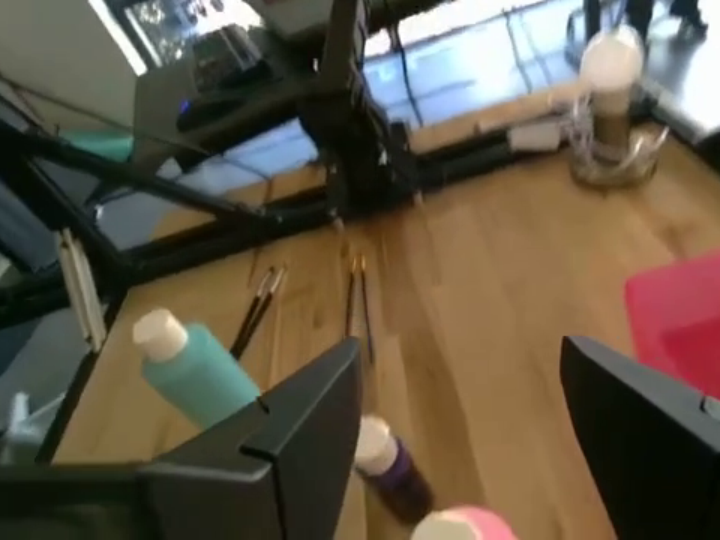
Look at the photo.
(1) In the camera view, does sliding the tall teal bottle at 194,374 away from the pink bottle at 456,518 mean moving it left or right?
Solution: left
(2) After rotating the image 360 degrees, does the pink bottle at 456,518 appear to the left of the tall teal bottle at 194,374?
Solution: no
